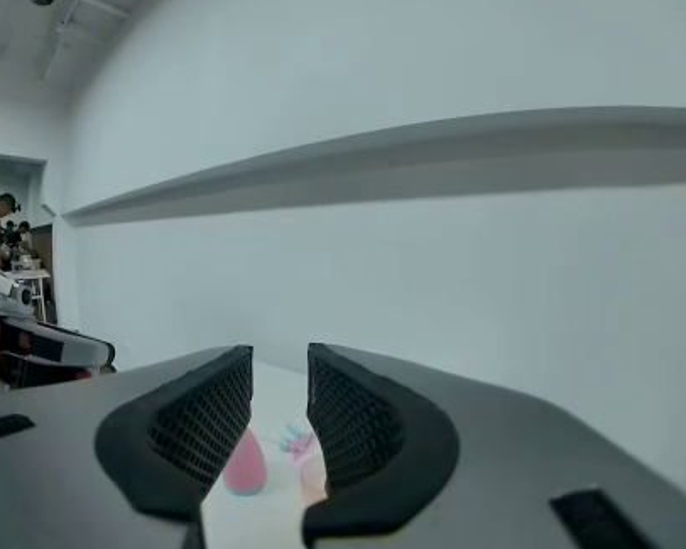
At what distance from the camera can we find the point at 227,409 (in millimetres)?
88

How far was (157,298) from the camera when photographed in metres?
1.22

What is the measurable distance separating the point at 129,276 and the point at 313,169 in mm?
1471

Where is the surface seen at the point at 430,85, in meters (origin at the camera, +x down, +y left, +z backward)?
(-0.418, -0.224, -0.498)

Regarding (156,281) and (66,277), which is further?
(66,277)

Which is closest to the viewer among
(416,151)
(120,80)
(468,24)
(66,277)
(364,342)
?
(468,24)

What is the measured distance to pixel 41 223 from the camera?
2.05 m

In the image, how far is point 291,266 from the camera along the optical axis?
2.864 feet

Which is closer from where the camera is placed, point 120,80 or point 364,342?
point 364,342

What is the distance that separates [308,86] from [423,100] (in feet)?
1.05

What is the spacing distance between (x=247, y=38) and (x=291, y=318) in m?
1.03

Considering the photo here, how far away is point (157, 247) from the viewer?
1.17 metres

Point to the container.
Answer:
[244, 465]

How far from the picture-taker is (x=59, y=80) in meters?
1.19

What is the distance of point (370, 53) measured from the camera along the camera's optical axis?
522 millimetres

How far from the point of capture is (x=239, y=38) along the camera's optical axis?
63.4 cm

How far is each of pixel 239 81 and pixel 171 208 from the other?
2.516 ft

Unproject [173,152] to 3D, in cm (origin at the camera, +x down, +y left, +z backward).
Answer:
(-49.1, 68.9, -82.0)
